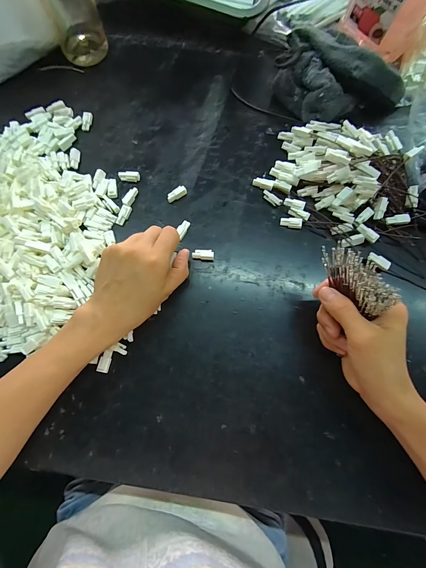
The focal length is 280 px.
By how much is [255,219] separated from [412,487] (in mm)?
314

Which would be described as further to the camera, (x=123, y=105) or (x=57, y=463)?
(x=123, y=105)

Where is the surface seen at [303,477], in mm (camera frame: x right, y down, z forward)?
(87, 186, 274)

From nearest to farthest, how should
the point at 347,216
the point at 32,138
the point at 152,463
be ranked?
the point at 152,463
the point at 347,216
the point at 32,138

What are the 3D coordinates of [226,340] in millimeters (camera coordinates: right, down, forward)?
(15, 62, 310)

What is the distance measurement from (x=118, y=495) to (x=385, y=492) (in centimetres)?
30.1

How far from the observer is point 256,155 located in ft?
1.23

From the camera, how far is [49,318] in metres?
0.30

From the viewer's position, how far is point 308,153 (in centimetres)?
35.0

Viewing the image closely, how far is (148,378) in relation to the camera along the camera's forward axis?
0.980ft

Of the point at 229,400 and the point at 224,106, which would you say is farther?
the point at 224,106

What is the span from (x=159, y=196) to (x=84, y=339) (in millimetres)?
197

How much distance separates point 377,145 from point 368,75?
89 mm

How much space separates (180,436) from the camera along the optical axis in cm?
28.4

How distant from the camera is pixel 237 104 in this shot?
0.40 m

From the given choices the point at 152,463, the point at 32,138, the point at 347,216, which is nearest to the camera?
the point at 152,463

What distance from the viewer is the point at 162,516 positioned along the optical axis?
0.29 m

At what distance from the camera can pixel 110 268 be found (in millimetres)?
273

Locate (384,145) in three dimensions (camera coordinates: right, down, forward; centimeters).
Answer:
(20.0, -16.2, 33.2)

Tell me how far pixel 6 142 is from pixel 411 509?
0.61 m

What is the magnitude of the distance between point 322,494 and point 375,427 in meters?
0.08

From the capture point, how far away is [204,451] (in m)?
0.28

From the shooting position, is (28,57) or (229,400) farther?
(28,57)
